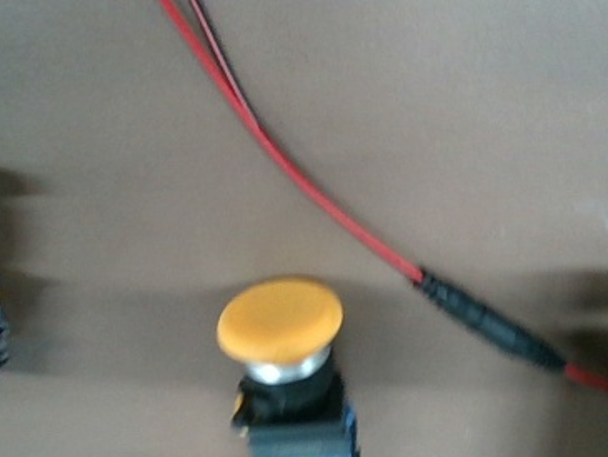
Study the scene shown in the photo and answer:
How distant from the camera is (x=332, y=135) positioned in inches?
7.66

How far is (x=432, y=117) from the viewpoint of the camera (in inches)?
7.54

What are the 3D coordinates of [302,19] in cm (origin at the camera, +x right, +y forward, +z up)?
(-0.1, 18.2, 5.7)

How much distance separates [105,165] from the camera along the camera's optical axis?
0.201 meters

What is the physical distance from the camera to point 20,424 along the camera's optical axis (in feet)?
0.799

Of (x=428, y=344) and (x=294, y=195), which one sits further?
(x=428, y=344)

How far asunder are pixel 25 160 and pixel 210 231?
61 mm

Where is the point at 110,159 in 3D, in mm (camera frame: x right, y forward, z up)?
(-59, 200, 21)

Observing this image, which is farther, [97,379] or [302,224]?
[97,379]

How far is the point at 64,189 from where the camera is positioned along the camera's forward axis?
0.205 metres

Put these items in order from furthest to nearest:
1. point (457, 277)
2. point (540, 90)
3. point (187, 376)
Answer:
1. point (187, 376)
2. point (457, 277)
3. point (540, 90)

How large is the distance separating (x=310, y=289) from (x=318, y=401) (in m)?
0.037

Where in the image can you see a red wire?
(254, 130)

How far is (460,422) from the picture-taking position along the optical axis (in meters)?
0.235

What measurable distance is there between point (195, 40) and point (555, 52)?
0.326 ft

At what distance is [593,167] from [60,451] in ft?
0.718

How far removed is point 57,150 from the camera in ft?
0.655

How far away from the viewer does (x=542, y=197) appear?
20.0 centimetres
